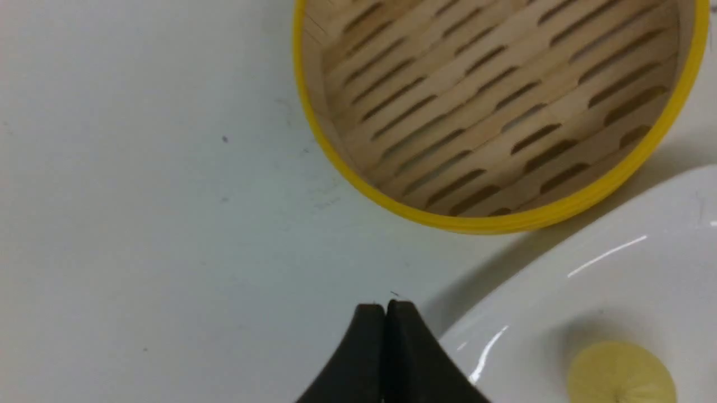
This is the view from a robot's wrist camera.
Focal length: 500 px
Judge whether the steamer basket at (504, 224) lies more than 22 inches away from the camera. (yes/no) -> no
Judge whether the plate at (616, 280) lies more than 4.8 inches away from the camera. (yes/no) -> yes
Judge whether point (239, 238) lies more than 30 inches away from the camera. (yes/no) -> no
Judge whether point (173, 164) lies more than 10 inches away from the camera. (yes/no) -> yes
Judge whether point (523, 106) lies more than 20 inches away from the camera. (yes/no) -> no
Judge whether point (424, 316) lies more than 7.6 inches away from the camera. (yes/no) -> yes
